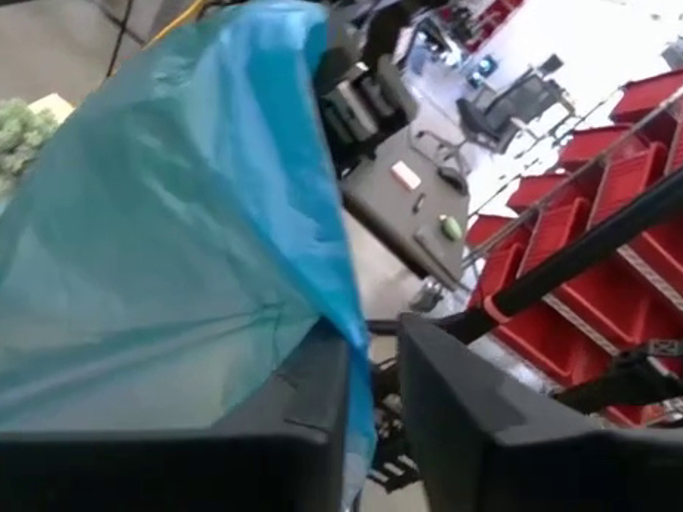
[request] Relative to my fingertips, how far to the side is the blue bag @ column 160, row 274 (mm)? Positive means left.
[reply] 49
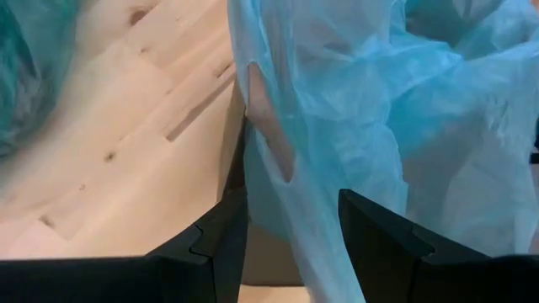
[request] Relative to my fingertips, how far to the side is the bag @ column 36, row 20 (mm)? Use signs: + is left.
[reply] 232
